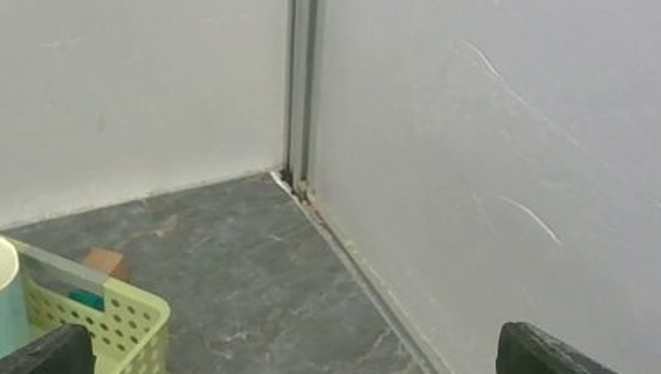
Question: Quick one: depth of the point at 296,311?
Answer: 637 millimetres

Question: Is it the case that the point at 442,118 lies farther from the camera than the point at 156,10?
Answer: no

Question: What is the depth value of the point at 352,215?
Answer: 758 millimetres

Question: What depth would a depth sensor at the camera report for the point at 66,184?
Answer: 740 millimetres

